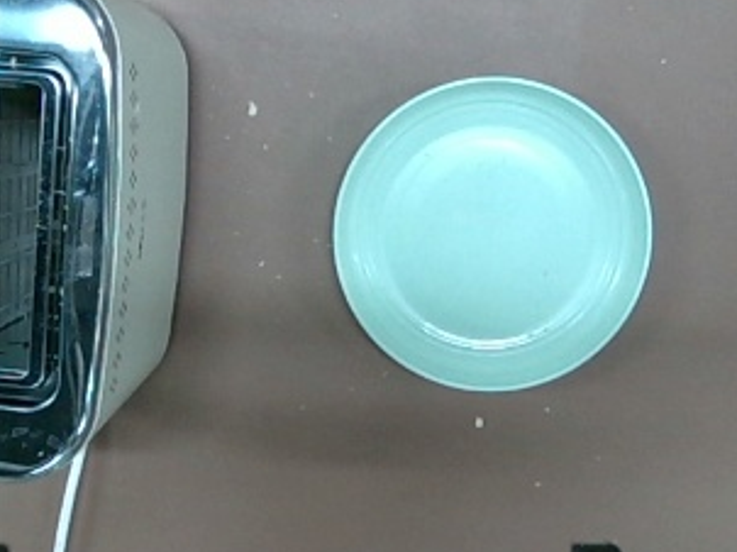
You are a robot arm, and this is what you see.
(1) Planning a pinch grasp on the mint-green plate at column 489, row 206: how wide is it?
Options: 197 mm | 316 mm
Solution: 197 mm
(2) farther from camera: the mint-green plate at column 489, row 206 or the toaster at column 57, row 79?
Options: the mint-green plate | the toaster
Solution: the mint-green plate
(3) What is the true 3D distance from the toaster at column 57, row 79 to the mint-green plate at column 489, row 206?
Options: 780 mm | 1281 mm | 474 mm | 289 mm
Solution: 289 mm
